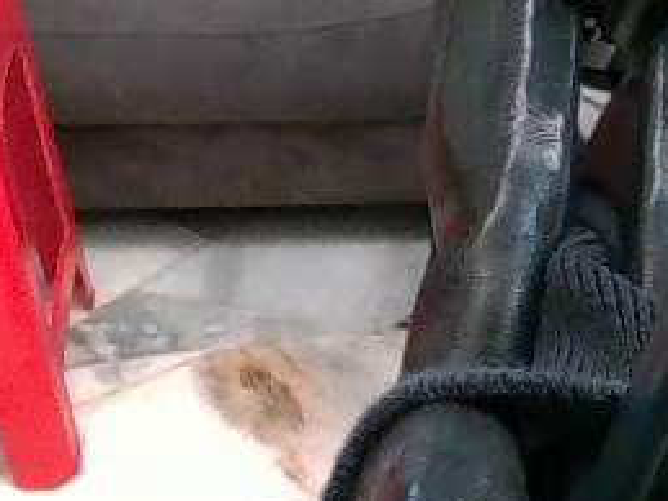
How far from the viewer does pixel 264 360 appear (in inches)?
47.64

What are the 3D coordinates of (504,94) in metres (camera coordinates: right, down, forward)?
(0.020, -0.018, 0.124)

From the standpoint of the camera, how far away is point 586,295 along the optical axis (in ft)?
0.287

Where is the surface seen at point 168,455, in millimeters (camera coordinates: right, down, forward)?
(-168, 212, 1080)

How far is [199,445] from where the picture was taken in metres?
1.095

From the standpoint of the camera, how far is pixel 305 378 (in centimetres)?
120.1

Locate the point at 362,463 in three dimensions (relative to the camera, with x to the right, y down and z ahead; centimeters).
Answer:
(0.2, 1.6, 7.6)

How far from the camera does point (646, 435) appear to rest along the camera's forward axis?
0.066m

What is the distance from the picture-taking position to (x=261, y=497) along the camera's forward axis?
1060mm

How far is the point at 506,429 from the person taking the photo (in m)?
0.076

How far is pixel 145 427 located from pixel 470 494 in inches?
42.23

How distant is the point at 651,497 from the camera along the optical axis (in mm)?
67

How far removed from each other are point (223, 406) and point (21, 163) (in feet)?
1.037

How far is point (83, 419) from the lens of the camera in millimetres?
1099
